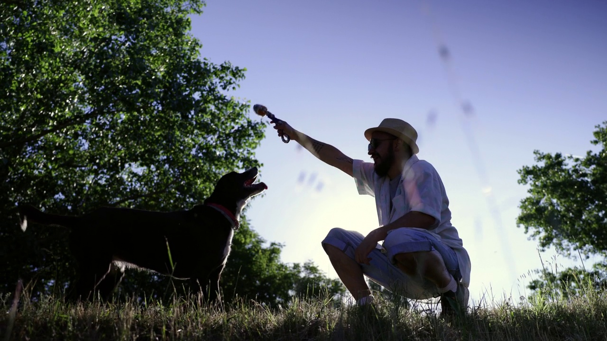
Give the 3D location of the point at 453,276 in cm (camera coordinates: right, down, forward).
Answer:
(135, 95, 458)

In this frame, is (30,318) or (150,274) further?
(150,274)

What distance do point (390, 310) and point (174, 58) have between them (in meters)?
15.1

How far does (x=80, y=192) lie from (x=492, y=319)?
1456 centimetres

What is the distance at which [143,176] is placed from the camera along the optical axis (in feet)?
53.9

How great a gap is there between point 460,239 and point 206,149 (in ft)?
40.5

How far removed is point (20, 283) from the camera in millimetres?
3086

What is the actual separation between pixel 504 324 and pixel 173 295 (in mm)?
2654

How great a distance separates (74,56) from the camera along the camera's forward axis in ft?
52.9

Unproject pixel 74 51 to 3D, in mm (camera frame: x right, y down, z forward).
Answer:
(-7315, -3813, 16266)

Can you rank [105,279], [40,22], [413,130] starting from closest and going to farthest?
[413,130]
[105,279]
[40,22]

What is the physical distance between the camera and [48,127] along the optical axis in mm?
14938

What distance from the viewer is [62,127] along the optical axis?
14906 mm

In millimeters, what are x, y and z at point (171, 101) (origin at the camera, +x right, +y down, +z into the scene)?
(-3886, -2030, 14969)

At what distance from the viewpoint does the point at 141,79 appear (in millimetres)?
14953

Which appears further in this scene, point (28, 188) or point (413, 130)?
point (28, 188)

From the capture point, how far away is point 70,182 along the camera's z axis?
16141mm

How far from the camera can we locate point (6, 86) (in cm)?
1315

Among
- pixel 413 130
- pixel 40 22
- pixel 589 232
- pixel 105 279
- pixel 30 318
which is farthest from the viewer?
pixel 589 232

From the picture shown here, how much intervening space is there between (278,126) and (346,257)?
6.63 ft

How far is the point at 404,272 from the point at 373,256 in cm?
41

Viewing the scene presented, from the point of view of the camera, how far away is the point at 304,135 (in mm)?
6176
